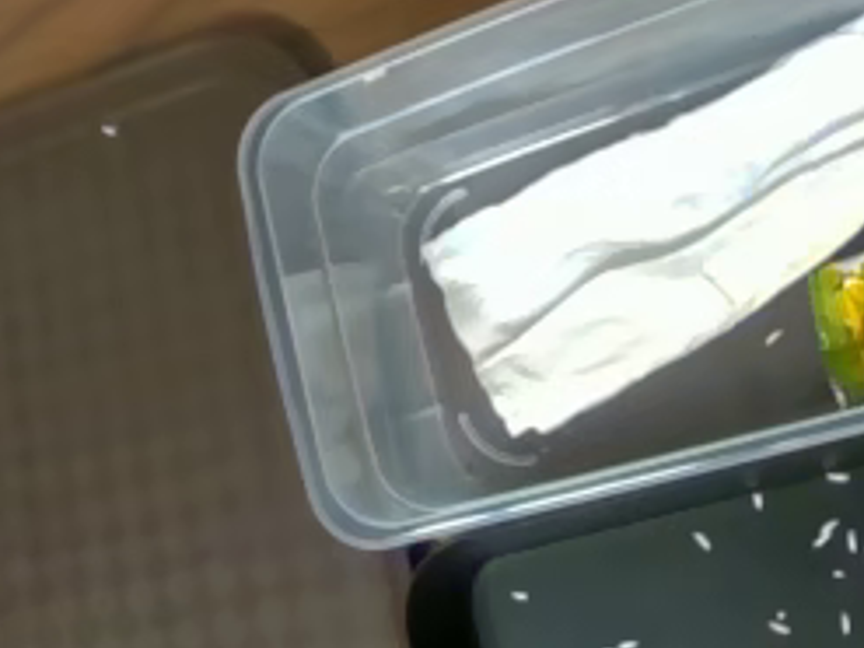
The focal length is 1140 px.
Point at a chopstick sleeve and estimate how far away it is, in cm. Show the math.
Location: (715, 215)
Edges: (717, 98), (810, 270)
Apparent size = √((810 − 717)² + (270 − 98)²) = 196 px
Actual size ≈ 6.4 cm
Distance from the camera = focal length × actual size / apparent size = 1140 × 6.4 / 196 = 37.2 cm
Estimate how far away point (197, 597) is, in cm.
42.3
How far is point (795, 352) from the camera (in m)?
0.358
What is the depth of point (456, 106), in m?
0.383
